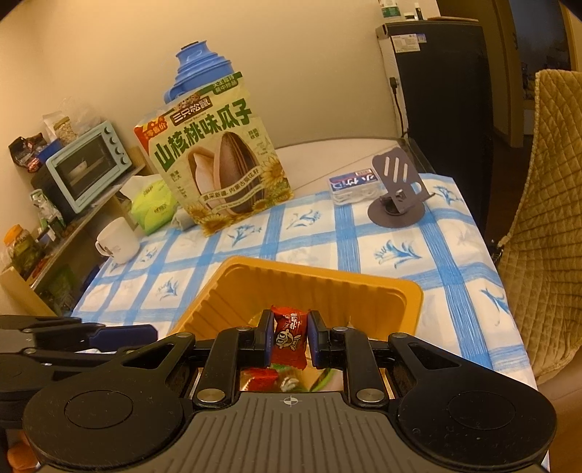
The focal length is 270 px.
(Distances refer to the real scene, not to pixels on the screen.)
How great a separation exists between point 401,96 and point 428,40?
198 millimetres

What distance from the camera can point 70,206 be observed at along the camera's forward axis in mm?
886

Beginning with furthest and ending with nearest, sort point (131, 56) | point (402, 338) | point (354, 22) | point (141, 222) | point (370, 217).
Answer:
point (131, 56), point (354, 22), point (141, 222), point (370, 217), point (402, 338)

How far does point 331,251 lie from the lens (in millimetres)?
364

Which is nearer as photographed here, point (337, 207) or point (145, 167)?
point (337, 207)

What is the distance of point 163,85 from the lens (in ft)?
3.130

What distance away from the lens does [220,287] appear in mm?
292

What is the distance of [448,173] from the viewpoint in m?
0.734

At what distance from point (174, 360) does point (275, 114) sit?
1115 mm

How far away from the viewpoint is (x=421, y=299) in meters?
0.194

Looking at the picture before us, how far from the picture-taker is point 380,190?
16.41 inches

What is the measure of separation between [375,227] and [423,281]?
4.71 inches

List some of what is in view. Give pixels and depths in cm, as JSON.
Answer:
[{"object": "red wrapped candy", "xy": [289, 340], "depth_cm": 12.9}, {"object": "bench", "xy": [455, 255], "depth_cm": 28.6}, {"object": "orange tray", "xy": [407, 291], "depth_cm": 20.4}]

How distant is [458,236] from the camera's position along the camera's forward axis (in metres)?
0.305

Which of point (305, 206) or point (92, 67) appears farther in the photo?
point (92, 67)

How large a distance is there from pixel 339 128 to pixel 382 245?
0.849 metres

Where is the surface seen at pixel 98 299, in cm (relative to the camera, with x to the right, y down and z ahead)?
(-42.0, 10.3, 47.9)

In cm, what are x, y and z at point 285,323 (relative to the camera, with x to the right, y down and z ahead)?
(-0.2, 3.4, 12.8)
